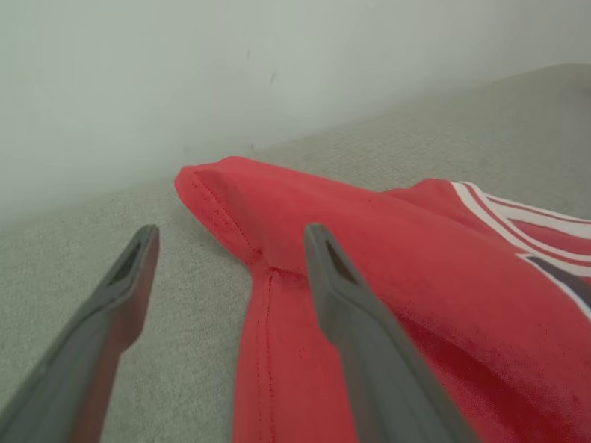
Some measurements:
i need the depth for the spot at pixel (149, 373)
Measure in cm.
~15.8cm
Estimate depth: the red cloth @ (422, 299). Measure in cm.
~15.0cm
What distance is the spot at pixel (435, 265) from the camera at (cm)?
~15.3cm
the depth at the spot at pixel (148, 169) (cm)?
~42.0cm
distance camera the spot at pixel (250, 413)
Measure in cm.
~14.9cm
How far is the spot at pixel (82, 385) from where the picture was taken (cm)?
~5.7cm
Estimate depth: the spot at pixel (198, 116). Measure in cm.
~42.0cm
What is the distance between the camera and the spot at pixel (338, 50) (cm)?
~47.9cm
